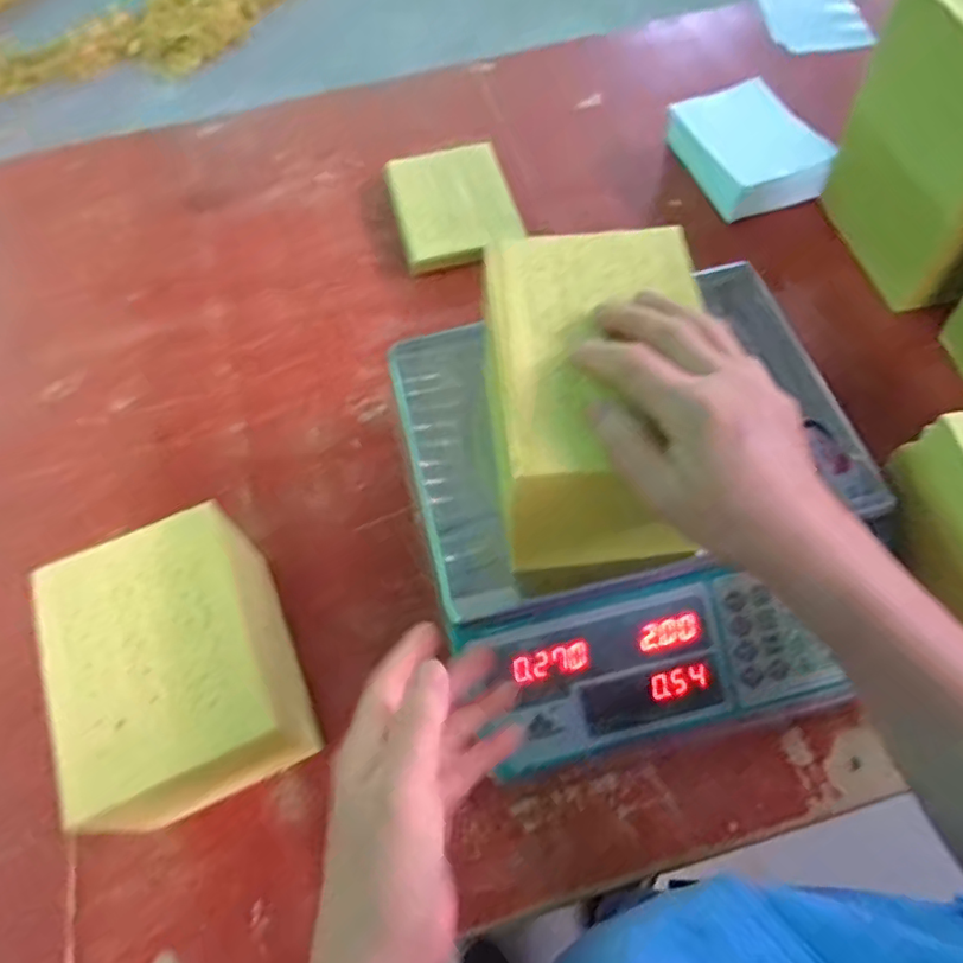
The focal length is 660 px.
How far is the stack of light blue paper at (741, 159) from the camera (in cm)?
71.6
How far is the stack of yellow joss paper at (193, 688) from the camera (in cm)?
43.8
